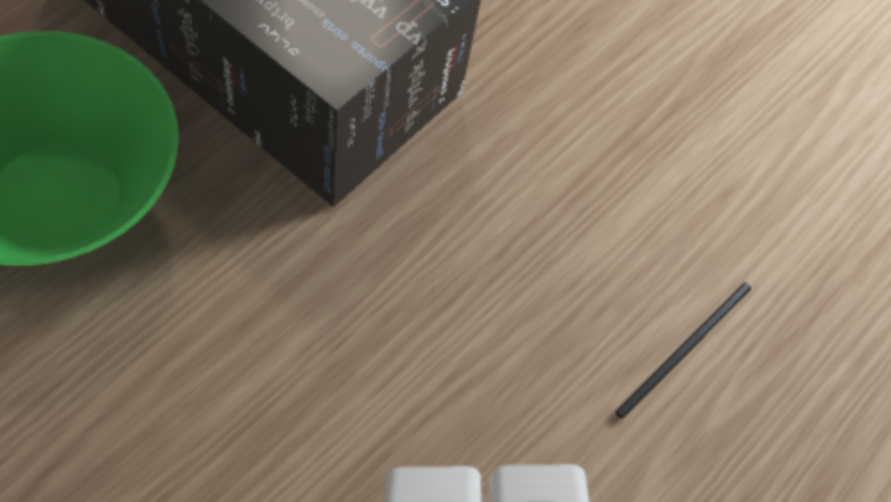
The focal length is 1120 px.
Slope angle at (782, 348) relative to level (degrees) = 0
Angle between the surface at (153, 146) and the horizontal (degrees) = 58
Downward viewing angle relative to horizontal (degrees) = 62
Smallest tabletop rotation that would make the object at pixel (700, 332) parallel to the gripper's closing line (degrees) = 45
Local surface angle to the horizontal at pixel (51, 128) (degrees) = 56
